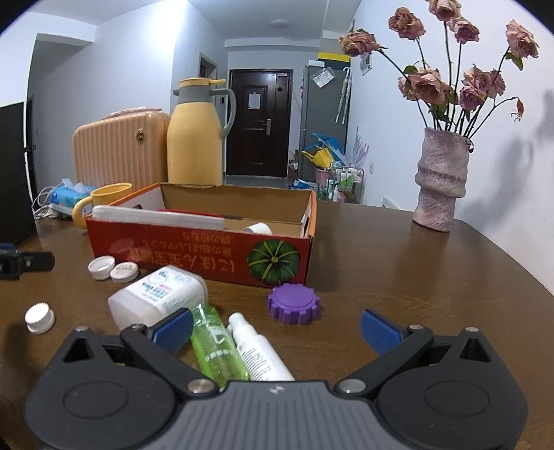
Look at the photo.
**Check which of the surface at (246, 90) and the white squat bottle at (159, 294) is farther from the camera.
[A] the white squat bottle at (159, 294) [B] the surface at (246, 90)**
[B] the surface at (246, 90)

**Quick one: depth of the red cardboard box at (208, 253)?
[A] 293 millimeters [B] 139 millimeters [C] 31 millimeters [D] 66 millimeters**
[A] 293 millimeters

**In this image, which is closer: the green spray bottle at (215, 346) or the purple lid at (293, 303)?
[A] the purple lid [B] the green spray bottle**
[B] the green spray bottle

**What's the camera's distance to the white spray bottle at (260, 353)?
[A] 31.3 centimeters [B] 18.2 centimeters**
[B] 18.2 centimeters

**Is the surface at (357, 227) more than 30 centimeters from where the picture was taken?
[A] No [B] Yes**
[B] Yes

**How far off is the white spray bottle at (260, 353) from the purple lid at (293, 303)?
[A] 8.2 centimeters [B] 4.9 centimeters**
[A] 8.2 centimeters

